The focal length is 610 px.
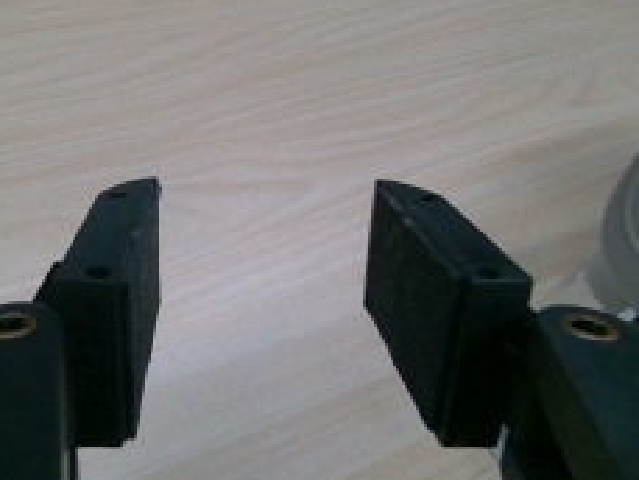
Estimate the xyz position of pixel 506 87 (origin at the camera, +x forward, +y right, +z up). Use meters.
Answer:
(0.409, 0.118, 0.098)

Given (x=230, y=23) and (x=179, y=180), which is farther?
(x=230, y=23)

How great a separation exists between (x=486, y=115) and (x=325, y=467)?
245mm

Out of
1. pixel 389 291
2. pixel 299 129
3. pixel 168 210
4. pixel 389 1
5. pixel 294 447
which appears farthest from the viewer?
pixel 389 1

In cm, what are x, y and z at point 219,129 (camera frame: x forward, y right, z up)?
(32.3, -5.5, 6.0)

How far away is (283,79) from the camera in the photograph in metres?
0.361

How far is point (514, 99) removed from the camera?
40.3cm

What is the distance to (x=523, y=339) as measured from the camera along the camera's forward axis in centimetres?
8.3

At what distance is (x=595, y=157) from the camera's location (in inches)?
15.10

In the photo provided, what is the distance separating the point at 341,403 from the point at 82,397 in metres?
0.175

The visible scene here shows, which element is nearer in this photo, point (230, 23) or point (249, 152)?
point (249, 152)

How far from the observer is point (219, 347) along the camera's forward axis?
24.4cm

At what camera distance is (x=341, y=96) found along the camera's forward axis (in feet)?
1.198

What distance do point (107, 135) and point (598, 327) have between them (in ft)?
0.889

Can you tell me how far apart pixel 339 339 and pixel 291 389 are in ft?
0.106

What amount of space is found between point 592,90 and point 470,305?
39.7cm

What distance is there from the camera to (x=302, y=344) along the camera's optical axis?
0.255 meters

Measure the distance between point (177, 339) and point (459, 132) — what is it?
0.214 meters

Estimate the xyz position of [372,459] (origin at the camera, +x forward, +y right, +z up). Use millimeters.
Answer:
(233, 19, -82)

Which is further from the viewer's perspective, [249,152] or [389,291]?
[249,152]

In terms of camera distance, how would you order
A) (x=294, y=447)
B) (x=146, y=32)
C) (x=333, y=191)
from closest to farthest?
(x=294, y=447) < (x=333, y=191) < (x=146, y=32)

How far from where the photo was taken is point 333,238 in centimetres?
29.5

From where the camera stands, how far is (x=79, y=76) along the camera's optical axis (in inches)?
12.69
